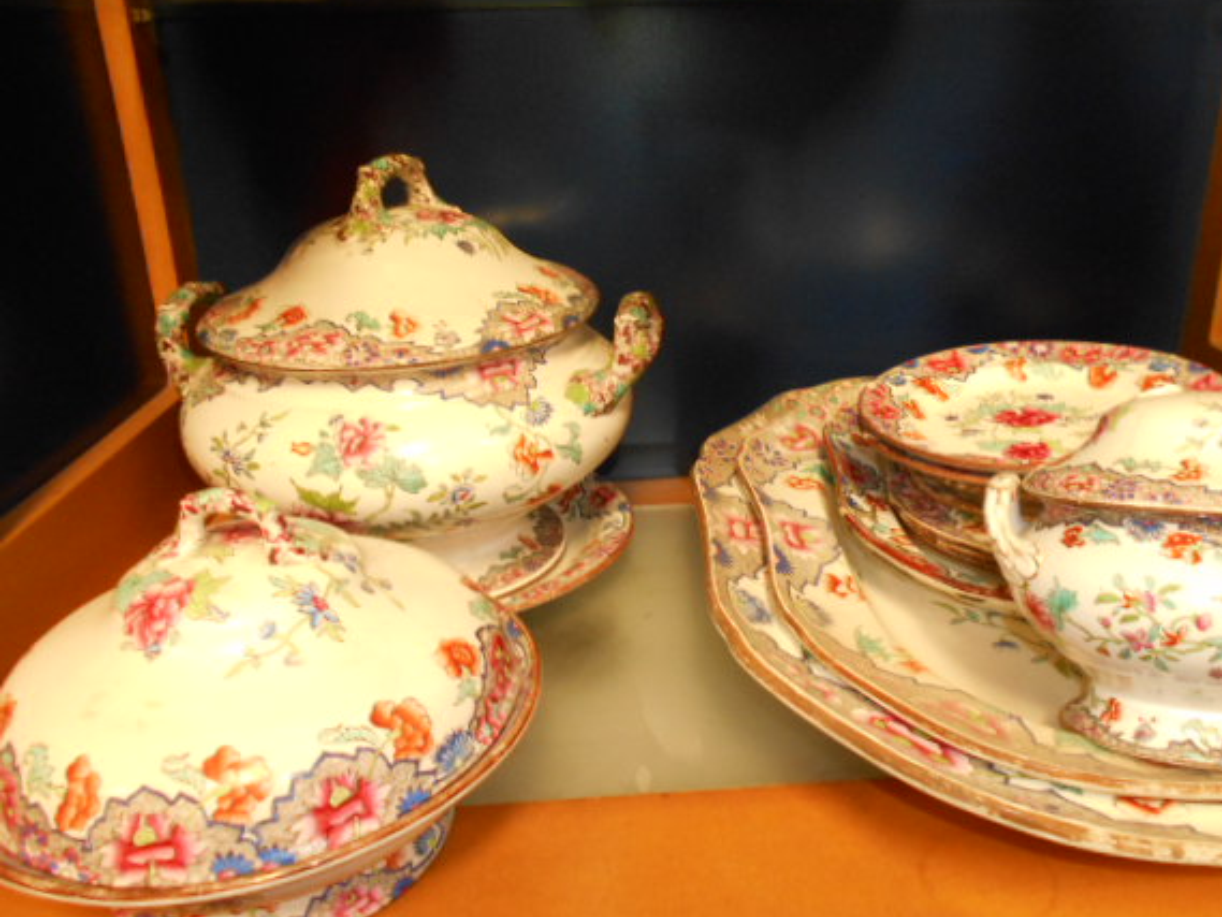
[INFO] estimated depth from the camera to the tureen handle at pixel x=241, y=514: 92.8 centimetres
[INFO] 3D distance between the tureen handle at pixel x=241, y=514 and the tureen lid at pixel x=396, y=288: 22.8 centimetres
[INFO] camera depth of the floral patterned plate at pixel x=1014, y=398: 129.8 centimetres
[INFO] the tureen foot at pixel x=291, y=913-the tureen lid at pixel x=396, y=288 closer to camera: The tureen foot
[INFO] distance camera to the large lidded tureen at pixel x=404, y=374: 109.3 centimetres
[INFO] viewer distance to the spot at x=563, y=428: 113.6 centimetres
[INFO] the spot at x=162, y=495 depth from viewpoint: 127.7 centimetres
